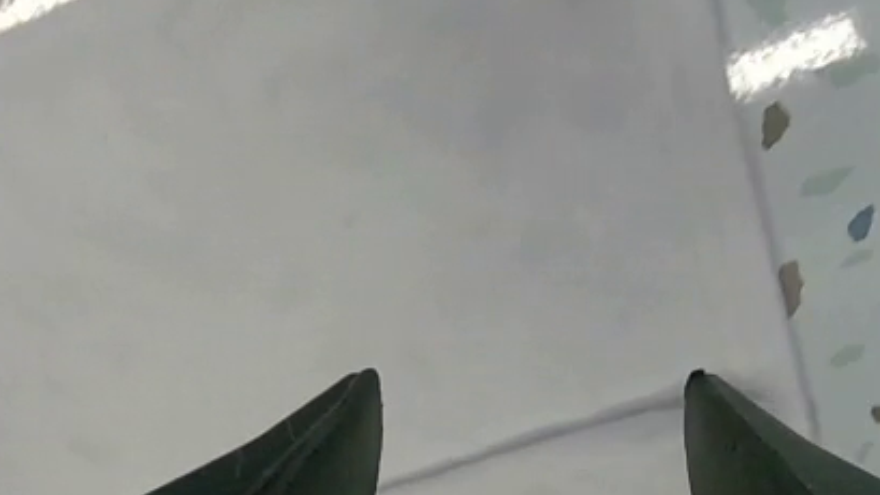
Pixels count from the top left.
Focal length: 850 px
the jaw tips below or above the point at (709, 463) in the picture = above
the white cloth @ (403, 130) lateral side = left
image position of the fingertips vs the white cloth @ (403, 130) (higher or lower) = lower
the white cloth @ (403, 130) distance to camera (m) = 0.238
